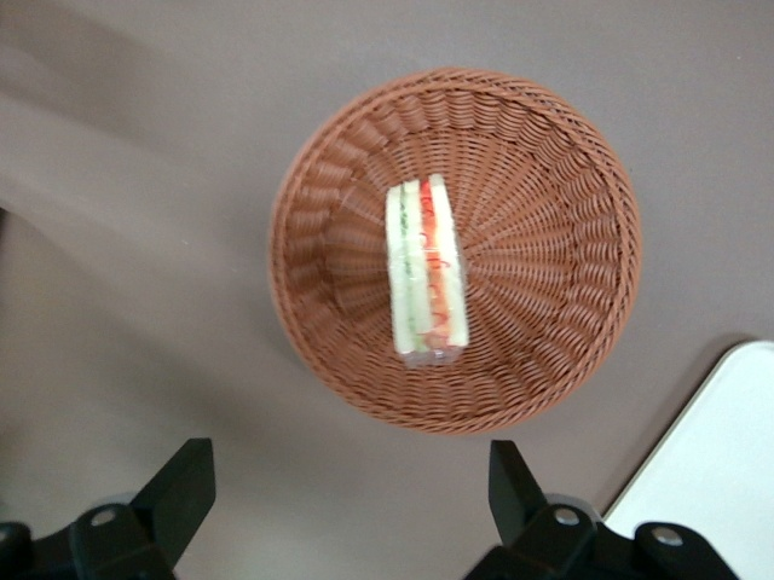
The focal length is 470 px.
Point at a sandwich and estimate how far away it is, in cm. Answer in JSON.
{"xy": [423, 270], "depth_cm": 33.1}
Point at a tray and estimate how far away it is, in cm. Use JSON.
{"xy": [720, 483], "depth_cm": 45.3}
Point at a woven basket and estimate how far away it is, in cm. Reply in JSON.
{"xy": [550, 230], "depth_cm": 39.7}
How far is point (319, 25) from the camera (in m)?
0.388
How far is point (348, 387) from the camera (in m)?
0.406
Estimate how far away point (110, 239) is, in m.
0.447
